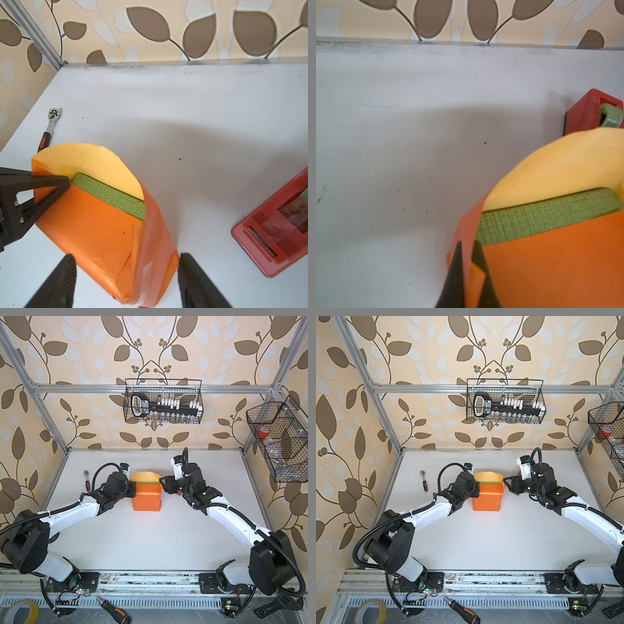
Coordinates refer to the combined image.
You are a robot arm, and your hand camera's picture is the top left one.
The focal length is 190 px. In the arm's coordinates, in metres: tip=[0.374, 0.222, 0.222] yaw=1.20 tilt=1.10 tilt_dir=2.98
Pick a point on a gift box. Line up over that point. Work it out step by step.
Gift box: at (110, 196)
Spot straight below the gripper: (183, 281)
Offset right in the image ≈ -0.049 m
Offset up in the image ≈ 0.072 m
Image right, in the arm's axes = (cos(yaw), sin(yaw)) = (cos(1.20), sin(1.20)) = (0.362, 0.932)
Image up, in the arm's axes = (-sin(yaw), cos(yaw)) = (-0.932, 0.362)
Move = offset right * image right + offset up * image up = -0.049 * (0.362, 0.932) + 0.072 * (-0.932, 0.362) = (-0.085, -0.020) m
New position = tip + move = (0.374, 0.222) + (-0.085, -0.020) = (0.289, 0.202) m
Length of the move = sqrt((-0.085)^2 + (-0.020)^2) = 0.087 m
Lined up before the move (within 0.02 m)? 0.087 >= 0.02, so no
